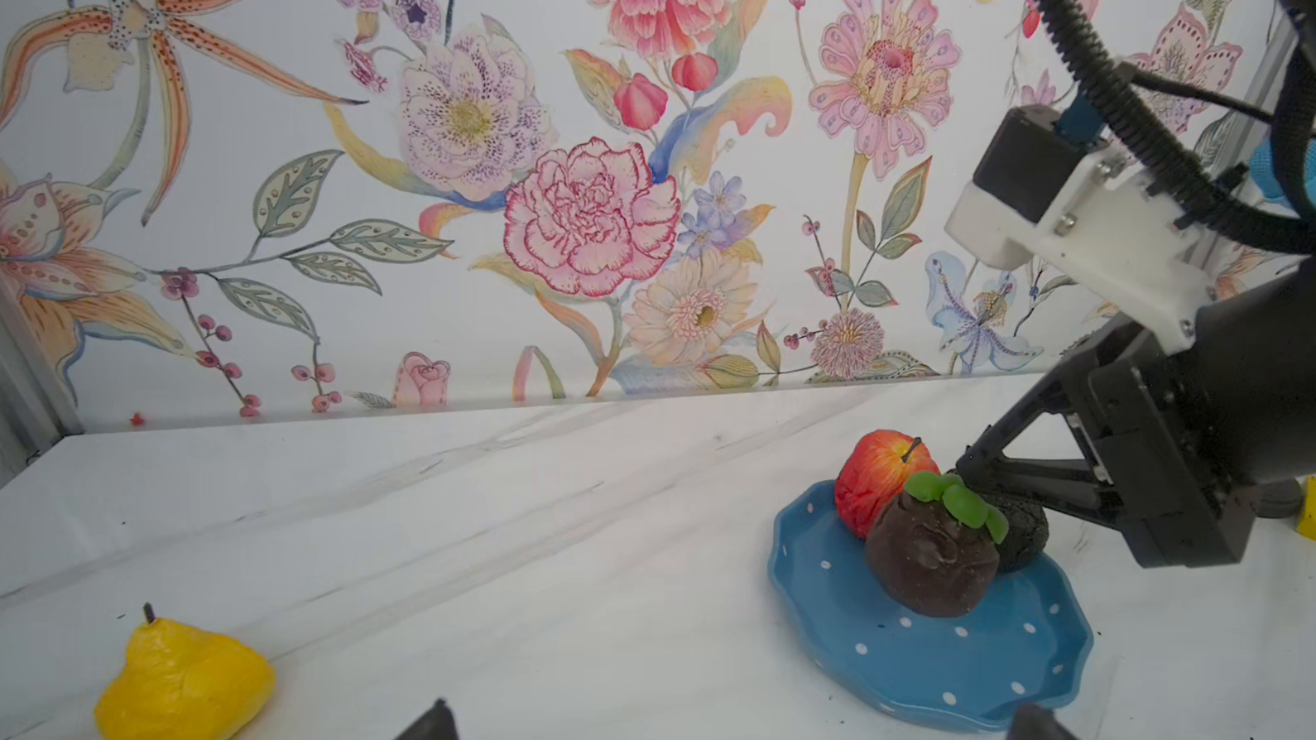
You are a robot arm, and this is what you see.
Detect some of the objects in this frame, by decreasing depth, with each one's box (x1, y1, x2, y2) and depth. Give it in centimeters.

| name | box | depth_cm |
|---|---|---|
| red apple | [834, 430, 940, 540] | 35.5 |
| blue polka dot plate | [769, 481, 1093, 732] | 33.4 |

